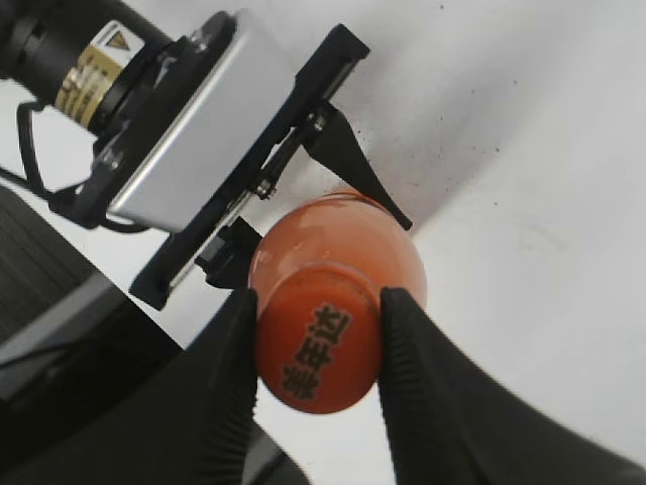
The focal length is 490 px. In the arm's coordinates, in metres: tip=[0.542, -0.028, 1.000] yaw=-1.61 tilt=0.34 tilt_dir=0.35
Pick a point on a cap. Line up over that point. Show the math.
Cap: at (318, 345)
Spot straight below the gripper: (320, 327)
Offset right in the image ≈ 0.001 m
Offset up in the image ≈ 0.001 m
Image right, in the arm's axes = (cos(yaw), sin(yaw)) = (cos(-1.61), sin(-1.61)) = (-0.039, -0.999)
Image up, in the arm's axes = (-sin(yaw), cos(yaw)) = (0.999, -0.039)
Move = offset right × image right + offset up × image up = 0.001 × (-0.039, -0.999) + 0.001 × (0.999, -0.039) = (0.001, -0.001) m
Target = tip + move = (0.542, -0.028) + (0.001, -0.001) = (0.543, -0.029) m
Length of the move = √(0.001² + (-0.001)²) = 0.001 m
Lined up already (within 0.02 m)? 0.001 < 0.02, so yes
